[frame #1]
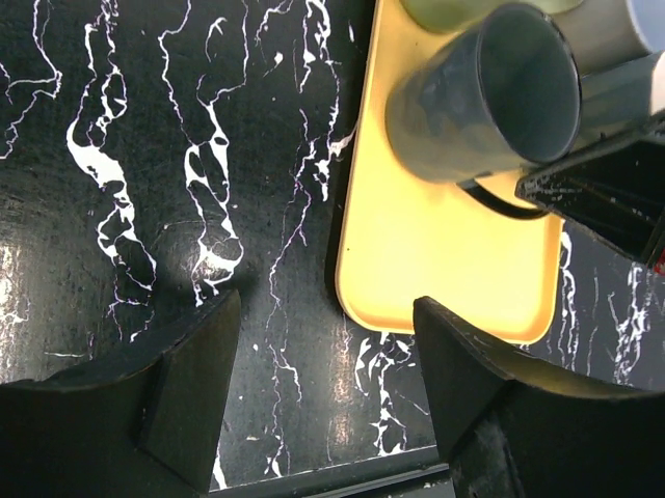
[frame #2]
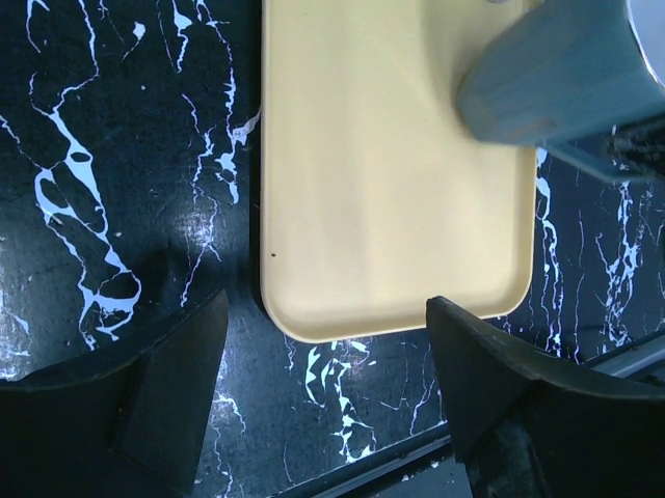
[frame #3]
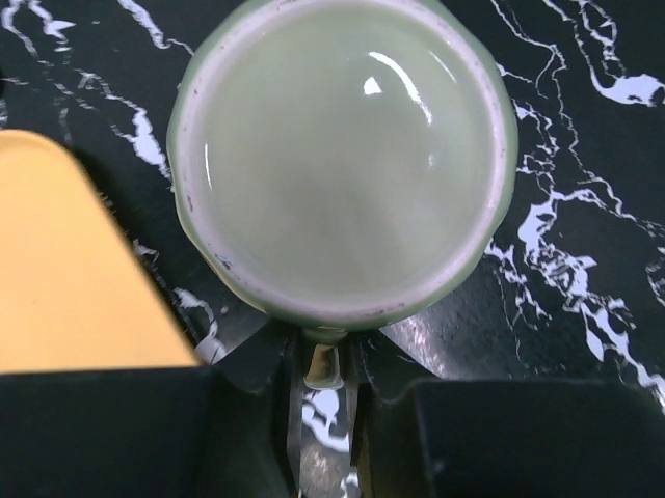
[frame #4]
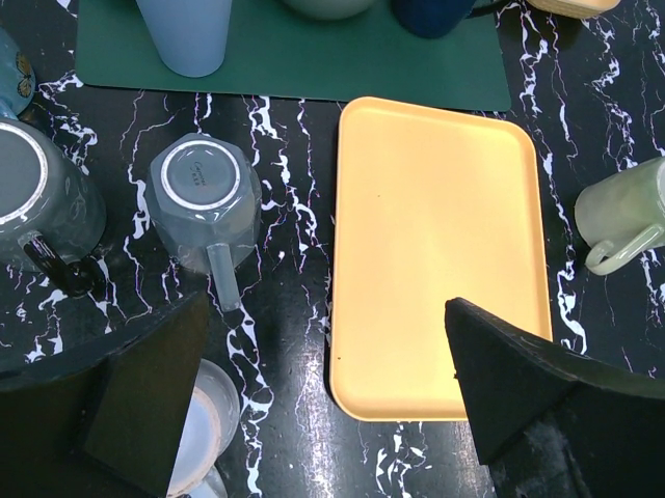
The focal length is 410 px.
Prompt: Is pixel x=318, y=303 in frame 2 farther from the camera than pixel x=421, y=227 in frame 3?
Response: yes

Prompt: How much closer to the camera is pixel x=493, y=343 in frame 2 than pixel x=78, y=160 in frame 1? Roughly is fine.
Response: 4 inches

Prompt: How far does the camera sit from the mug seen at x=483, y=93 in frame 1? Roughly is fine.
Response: 8 inches

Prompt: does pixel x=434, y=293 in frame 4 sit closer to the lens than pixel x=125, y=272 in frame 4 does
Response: no

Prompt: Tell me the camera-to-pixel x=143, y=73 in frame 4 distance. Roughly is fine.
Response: 15 inches

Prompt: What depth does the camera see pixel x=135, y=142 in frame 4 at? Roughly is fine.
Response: 14 inches

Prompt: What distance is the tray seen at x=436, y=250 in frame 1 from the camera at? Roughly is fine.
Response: 12 inches

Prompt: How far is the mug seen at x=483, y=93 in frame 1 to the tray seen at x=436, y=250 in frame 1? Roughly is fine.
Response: 5 inches

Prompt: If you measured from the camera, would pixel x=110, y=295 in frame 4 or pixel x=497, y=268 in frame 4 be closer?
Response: pixel x=110, y=295 in frame 4

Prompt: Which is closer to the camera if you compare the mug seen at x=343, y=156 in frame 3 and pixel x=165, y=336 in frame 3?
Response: the mug seen at x=343, y=156 in frame 3

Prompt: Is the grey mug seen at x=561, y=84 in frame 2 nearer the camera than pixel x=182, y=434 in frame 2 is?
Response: no

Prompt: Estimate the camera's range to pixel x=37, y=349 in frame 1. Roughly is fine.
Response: 7 inches

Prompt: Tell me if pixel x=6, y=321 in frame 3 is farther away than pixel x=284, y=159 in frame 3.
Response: yes

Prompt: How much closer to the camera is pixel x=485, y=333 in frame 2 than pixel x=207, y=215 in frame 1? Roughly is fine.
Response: 5 inches

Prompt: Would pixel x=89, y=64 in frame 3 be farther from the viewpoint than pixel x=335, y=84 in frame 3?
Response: yes

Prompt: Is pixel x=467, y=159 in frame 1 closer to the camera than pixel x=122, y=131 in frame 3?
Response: no

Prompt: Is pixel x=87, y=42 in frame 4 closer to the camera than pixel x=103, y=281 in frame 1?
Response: no

